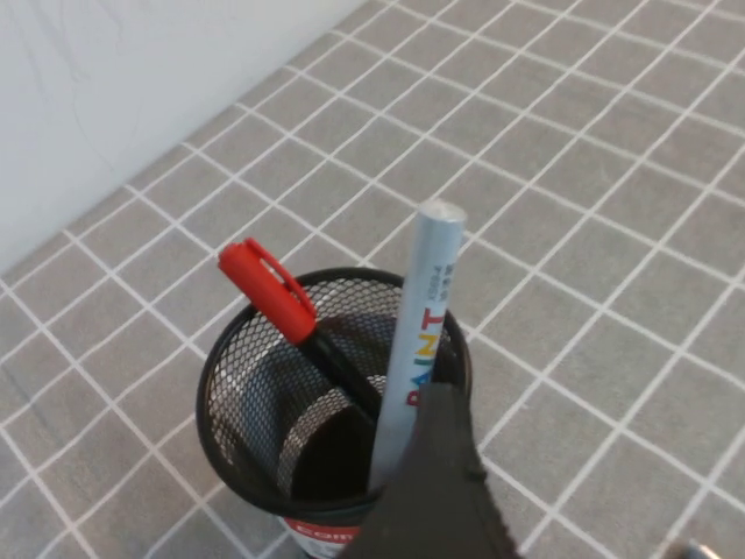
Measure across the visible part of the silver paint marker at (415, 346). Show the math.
True size: about 1.5 cm
Edge pixels: (393, 342), (437, 351)
Size in the image = sqrt((437 - 393)^2 + (351 - 342)^2) = 45 px
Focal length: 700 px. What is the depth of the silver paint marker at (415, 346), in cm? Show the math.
Distance from the camera = focal length * true size / size in the image = 700 * 1.5 / 45 = 23.3 cm
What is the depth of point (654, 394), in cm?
31.1
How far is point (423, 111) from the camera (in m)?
0.463
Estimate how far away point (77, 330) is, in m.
0.406
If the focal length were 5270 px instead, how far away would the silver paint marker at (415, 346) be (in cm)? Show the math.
Distance from the camera = focal length * true size / size in the image = 5270 * 1.5 / 45 = 175.7 cm
